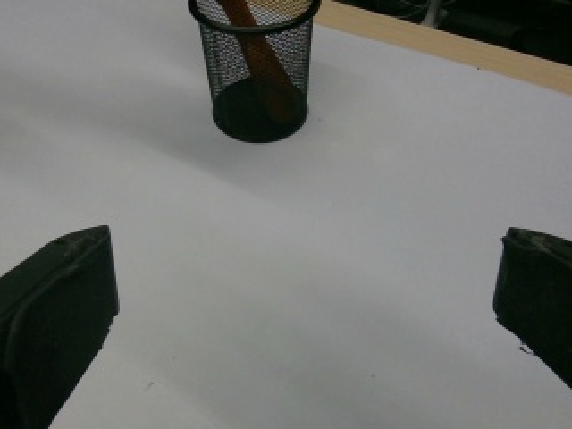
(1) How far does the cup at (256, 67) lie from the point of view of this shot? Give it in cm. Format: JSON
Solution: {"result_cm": 26.0}
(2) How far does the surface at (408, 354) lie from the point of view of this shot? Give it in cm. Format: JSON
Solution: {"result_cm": 22.1}
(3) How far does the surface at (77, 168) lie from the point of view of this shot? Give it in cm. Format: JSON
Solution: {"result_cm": 29.6}
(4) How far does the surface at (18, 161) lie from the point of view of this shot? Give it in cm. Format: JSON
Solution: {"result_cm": 29.9}
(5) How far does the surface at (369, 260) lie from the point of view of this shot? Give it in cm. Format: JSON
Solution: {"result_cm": 25.5}
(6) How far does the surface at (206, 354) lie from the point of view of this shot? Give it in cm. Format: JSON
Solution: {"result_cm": 21.7}
